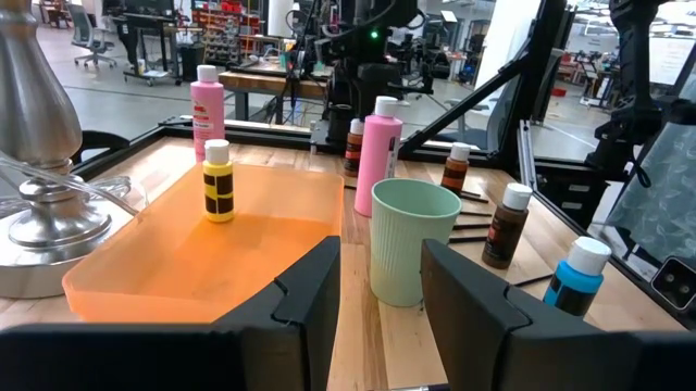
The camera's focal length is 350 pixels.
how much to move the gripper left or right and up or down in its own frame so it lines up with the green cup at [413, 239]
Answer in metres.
Right 0.046m and down 0.087m.
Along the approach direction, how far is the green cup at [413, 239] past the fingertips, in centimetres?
18.8cm.
